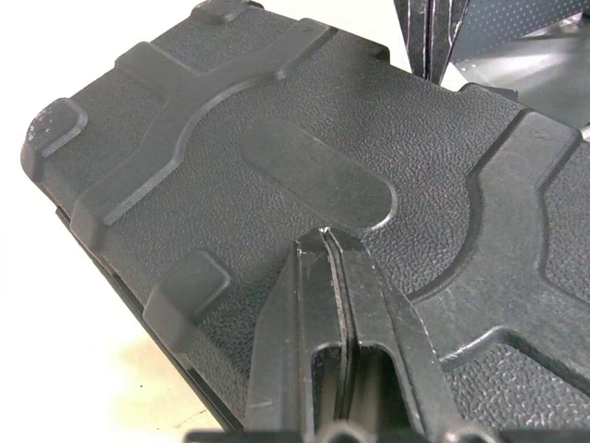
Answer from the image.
Between the surface at (331,269) and the surface at (378,111), the one that lies farther from the camera is the surface at (378,111).
The surface at (145,209) is at a depth of thirteen centimetres.
Looking through the camera, the surface at (144,404) is about seventeen centimetres away.
Looking at the surface at (515,289) and the surface at (43,112), the one further back is the surface at (43,112).
The camera sees the surface at (576,147) at a depth of eleven centimetres.
Straight-line distance, the surface at (43,112) to the surface at (378,111): thirteen centimetres.
